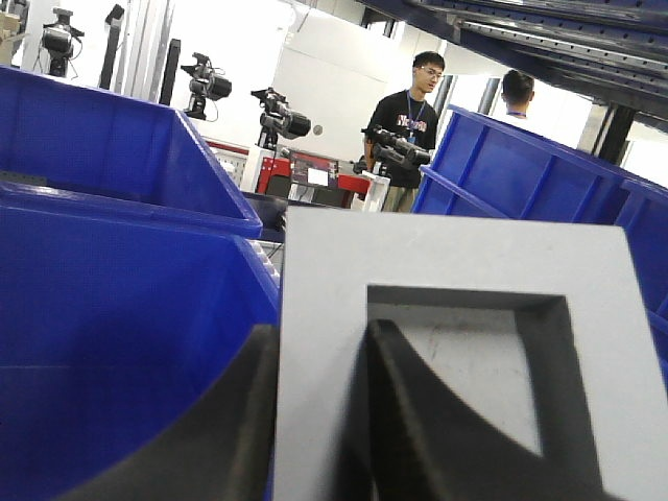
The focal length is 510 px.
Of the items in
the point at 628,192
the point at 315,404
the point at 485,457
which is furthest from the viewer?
the point at 628,192

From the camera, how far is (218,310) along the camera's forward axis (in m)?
0.506

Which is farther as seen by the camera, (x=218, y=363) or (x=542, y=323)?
(x=218, y=363)

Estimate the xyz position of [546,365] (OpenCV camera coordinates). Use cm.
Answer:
(5.7, 3.5, 12.9)

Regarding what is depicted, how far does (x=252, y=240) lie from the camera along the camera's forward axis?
1.727 feet

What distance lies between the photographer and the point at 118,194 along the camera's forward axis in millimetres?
926

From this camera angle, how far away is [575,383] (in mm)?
121

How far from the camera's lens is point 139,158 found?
0.918 metres

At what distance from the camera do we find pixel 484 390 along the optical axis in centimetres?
12.5

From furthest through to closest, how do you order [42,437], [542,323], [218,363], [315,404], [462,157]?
[462,157] → [218,363] → [42,437] → [542,323] → [315,404]

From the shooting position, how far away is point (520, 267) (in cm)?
13.1

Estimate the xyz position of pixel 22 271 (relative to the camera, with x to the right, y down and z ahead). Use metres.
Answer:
(-0.252, 0.037, 0.435)

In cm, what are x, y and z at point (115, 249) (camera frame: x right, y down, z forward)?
(-18.3, 1.9, 45.9)

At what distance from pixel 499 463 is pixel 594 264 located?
0.086m

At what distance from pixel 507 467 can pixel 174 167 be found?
83.1 cm

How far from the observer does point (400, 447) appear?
0.277 feet

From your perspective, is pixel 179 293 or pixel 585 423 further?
pixel 179 293

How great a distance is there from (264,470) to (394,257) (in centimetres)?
5.6

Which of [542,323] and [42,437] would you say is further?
[42,437]

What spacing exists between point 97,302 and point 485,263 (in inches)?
16.93

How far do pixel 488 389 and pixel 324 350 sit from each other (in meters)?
0.044

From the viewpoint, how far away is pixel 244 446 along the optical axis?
0.236ft

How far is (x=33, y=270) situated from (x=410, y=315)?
1.338ft
